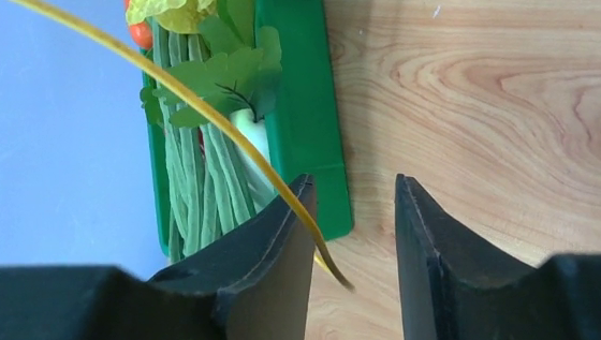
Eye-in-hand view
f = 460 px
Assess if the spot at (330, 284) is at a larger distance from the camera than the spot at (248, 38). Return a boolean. true
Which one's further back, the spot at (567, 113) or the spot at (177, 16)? the spot at (177, 16)
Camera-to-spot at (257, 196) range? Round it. ~31 centimetres
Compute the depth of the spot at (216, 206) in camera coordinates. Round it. ~32 centimetres
